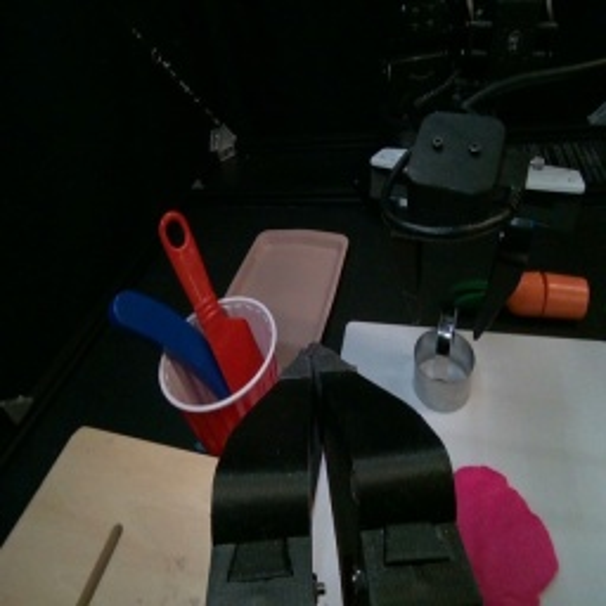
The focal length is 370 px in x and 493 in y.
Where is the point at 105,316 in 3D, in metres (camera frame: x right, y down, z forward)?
(-0.280, 0.012, 0.521)

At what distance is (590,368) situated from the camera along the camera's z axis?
13.51 inches

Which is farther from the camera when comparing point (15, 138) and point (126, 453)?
point (15, 138)

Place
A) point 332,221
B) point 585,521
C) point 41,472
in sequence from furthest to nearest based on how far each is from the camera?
point 332,221 > point 41,472 > point 585,521

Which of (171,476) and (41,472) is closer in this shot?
(171,476)

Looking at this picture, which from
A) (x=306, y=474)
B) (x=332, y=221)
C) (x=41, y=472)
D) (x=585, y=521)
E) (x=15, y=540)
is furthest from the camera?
(x=332, y=221)

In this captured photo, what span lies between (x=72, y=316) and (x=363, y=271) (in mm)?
390

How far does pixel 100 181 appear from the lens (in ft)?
1.70

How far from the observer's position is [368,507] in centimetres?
7.1

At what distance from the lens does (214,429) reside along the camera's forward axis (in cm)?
27.6

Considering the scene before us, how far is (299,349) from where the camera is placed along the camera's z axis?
1.398 ft

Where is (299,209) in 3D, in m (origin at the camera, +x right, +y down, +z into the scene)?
(-0.006, -0.118, 0.615)

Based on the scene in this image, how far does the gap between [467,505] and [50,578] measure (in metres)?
0.28

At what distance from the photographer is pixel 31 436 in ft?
1.38

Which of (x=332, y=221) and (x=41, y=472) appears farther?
(x=332, y=221)

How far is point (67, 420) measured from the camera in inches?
16.80

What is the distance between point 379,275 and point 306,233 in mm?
132

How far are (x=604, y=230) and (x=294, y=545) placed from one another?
1.785 ft

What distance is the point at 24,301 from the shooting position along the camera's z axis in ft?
1.42

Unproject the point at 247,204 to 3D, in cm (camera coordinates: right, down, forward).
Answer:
(-10.0, -13.3, 66.0)

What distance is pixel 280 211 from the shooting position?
623mm

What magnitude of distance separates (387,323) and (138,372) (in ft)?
0.99
